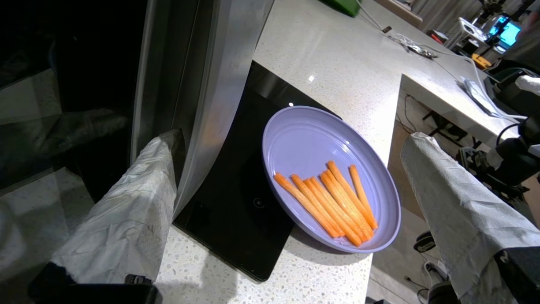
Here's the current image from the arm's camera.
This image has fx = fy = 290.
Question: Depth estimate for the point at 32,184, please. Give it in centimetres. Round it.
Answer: Looks like 24 cm.

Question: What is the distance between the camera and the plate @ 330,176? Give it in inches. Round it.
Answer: It's roughly 14 in from the lens.

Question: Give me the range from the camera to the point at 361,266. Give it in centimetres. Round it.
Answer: The point at 361,266 sits about 31 cm away.

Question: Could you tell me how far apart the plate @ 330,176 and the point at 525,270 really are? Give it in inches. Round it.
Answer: Around 12 in.

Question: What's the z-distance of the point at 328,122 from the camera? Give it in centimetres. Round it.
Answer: Somewhere near 42 cm.

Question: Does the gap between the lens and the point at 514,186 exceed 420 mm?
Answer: yes

